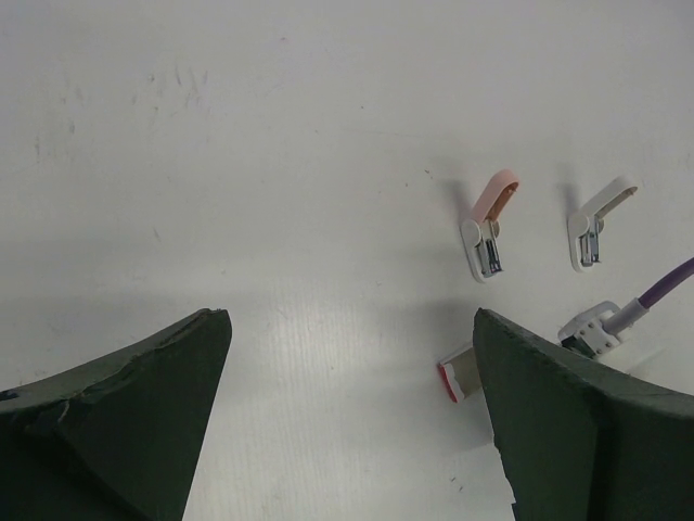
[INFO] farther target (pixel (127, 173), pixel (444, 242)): pixel (444, 242)
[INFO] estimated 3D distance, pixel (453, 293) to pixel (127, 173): 30 centimetres
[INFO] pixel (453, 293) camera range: 41 centimetres
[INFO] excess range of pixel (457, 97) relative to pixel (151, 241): 12 centimetres
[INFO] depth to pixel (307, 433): 34 centimetres
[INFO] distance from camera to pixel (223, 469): 31 centimetres
